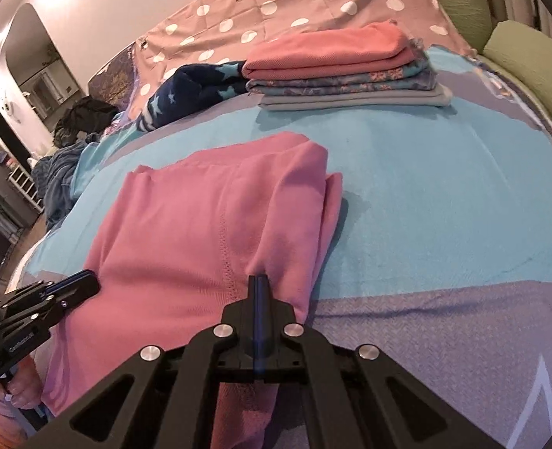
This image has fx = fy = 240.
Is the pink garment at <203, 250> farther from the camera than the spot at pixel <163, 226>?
Nope
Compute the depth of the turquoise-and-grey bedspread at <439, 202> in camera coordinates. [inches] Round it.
Approximately 5 in
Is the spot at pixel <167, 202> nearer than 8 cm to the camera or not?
Nope
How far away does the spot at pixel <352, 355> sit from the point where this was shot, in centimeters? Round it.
Approximately 7 cm
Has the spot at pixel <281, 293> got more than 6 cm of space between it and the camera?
Yep
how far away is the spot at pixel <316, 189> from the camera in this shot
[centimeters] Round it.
Approximately 14 cm
